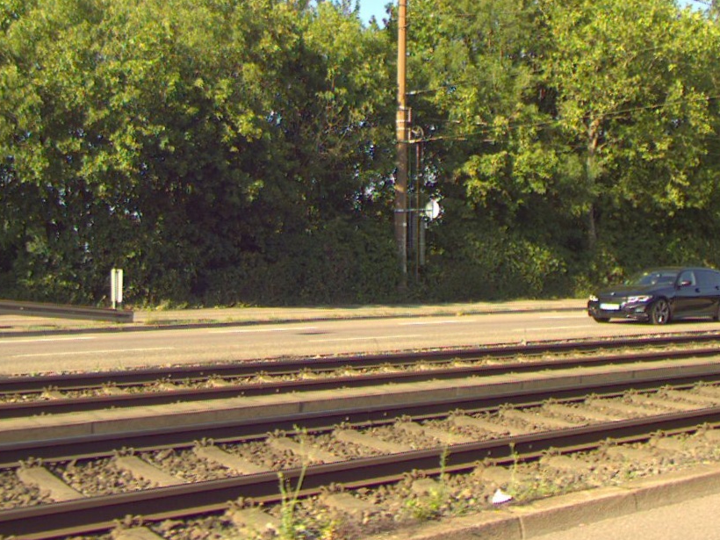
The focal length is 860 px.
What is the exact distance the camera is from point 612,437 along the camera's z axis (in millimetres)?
7144

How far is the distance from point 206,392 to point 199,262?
21.7 meters

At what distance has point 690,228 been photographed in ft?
155

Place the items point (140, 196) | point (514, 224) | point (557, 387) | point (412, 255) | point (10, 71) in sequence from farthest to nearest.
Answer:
point (514, 224)
point (412, 255)
point (140, 196)
point (10, 71)
point (557, 387)

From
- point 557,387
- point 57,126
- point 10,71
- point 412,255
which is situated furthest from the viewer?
point 412,255

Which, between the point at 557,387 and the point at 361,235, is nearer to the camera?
the point at 557,387

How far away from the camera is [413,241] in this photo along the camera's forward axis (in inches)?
1441

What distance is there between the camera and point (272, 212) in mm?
28891

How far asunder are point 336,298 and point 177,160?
26.3 feet

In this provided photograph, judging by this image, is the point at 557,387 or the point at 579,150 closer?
the point at 557,387

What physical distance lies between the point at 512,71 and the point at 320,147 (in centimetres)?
1065

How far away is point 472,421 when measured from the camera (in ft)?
25.5

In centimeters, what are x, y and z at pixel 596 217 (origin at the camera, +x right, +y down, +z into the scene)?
(1087, -241, 4302)

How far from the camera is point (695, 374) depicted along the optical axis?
35.9ft

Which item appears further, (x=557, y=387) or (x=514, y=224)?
(x=514, y=224)

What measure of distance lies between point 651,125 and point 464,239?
447 inches

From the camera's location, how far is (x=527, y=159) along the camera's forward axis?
122 ft

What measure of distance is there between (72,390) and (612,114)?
42.4 meters

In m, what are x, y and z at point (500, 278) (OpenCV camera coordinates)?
(5.58, 0.33, 37.11)

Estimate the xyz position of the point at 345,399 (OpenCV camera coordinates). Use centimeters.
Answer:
(-16, 115, 810)

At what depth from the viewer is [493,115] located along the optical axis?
37.1 meters

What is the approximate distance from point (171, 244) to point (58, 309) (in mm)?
6718

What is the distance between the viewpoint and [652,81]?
39.8 m
